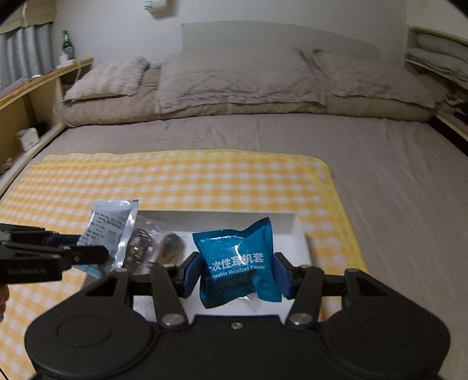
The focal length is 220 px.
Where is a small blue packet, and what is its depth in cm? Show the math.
Pixel: (237, 268)
Edges: (203, 269), (272, 259)
Size in the image = √((272 − 203)² + (269 − 259)²) = 70 px
True size ≈ 4.0 cm
Distance from the camera = focal length × true size ÷ size in the image = 220 × 4.0 ÷ 70 = 12.6 cm
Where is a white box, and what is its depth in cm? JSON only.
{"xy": [288, 232], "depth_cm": 36.5}
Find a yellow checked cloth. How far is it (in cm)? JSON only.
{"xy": [54, 194], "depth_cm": 44.3}
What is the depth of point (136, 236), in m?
0.339
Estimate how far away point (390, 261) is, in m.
0.314
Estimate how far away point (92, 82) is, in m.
0.692
